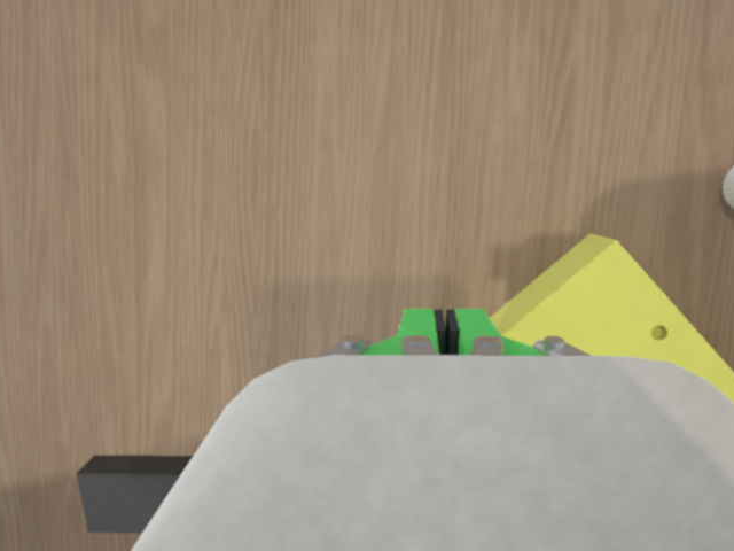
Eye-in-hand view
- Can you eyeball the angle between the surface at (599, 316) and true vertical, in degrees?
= 90
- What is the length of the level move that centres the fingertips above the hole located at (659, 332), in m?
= 0.07
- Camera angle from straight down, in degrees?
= 13
